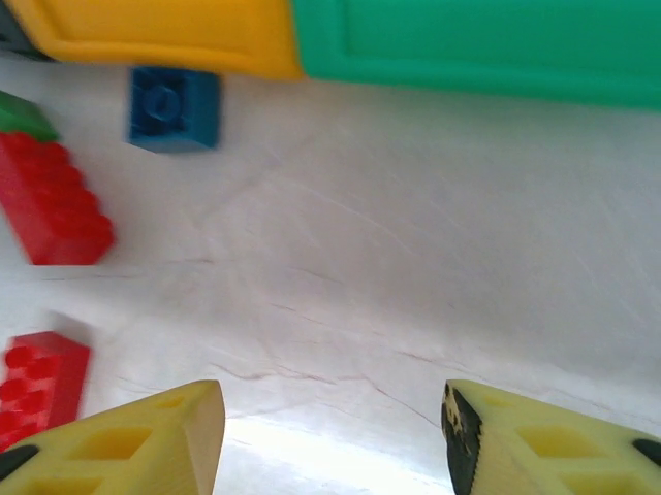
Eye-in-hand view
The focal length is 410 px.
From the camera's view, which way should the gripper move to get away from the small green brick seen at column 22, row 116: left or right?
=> Right
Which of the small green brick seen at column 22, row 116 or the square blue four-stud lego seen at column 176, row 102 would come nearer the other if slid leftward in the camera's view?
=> The square blue four-stud lego
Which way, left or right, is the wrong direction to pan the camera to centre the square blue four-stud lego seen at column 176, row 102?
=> Right
